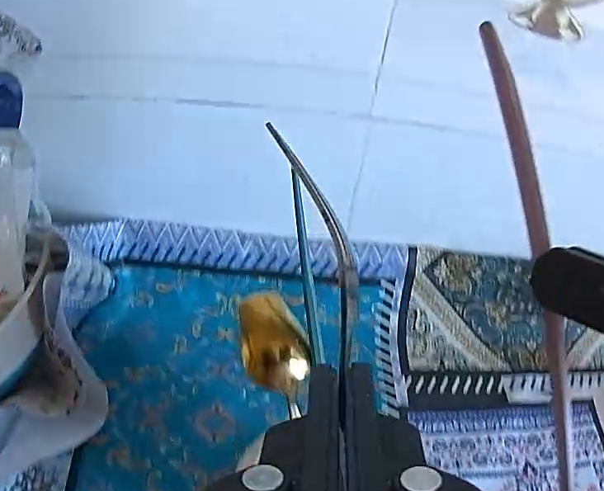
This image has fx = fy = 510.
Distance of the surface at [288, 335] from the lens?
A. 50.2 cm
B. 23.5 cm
B.
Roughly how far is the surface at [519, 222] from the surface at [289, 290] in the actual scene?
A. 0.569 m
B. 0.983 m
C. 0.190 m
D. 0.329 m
C.
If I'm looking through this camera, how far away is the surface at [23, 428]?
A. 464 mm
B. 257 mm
B.
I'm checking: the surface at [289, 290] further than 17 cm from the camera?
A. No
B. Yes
B.
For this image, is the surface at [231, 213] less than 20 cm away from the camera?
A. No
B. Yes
A.
